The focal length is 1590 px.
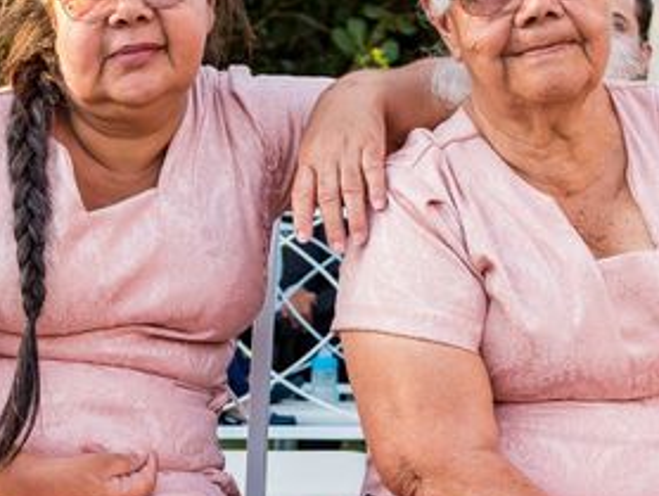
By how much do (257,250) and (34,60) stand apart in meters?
0.49

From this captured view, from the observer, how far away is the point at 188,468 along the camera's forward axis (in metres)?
2.58

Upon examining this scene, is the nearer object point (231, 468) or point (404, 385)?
point (404, 385)

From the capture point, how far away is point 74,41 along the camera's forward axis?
2505mm

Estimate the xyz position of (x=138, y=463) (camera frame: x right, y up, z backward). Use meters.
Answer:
(-0.29, -0.33, -2.45)

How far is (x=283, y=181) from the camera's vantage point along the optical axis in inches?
108

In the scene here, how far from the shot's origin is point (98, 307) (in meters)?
2.50

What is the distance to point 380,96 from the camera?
264 cm

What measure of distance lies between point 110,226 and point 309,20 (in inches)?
201

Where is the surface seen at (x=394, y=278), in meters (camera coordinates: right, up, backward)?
(0.10, -0.05, -2.39)

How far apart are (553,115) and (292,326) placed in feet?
9.34

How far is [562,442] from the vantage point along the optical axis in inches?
95.0

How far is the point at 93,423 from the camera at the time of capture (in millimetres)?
2493

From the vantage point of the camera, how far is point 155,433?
252 centimetres

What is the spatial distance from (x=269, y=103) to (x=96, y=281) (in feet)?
1.56

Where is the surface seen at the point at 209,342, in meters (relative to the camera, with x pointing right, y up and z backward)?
(-0.20, -0.16, -2.63)

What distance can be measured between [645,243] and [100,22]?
3.03 ft

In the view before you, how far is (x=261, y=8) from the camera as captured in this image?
7.60m

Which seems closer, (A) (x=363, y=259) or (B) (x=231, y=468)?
(A) (x=363, y=259)

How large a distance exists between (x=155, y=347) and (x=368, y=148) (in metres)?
0.47
